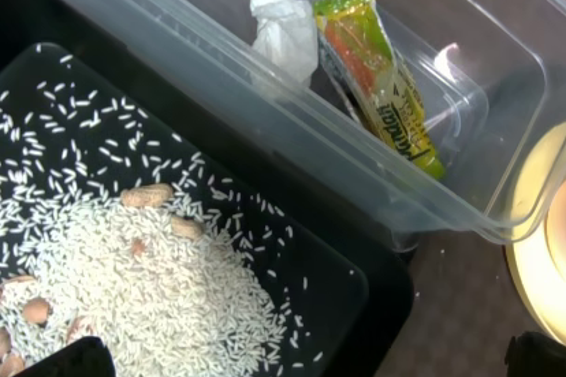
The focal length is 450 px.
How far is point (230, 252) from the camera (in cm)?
25.9
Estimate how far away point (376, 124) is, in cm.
28.0
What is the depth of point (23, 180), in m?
0.23
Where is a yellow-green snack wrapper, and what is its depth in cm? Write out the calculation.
Pixel: (378, 78)
Opposite edges: (356, 101), (409, 75)
Apparent span = √((409 - 356)² + (101 - 75)²) = 59 px
Real span ≈ 3.8 cm
Distance from the camera = focal length × real span / apparent span = 450 × 3.8 / 59 = 29.0 cm
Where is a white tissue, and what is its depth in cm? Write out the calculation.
Pixel: (286, 41)
Opposite edges: (257, 23), (312, 12)
Apparent span = √((312 - 257)² + (23 - 12)²) = 56 px
Real span ≈ 3.3 cm
Distance from the camera = focal length × real span / apparent span = 450 × 3.3 / 56 = 26.5 cm
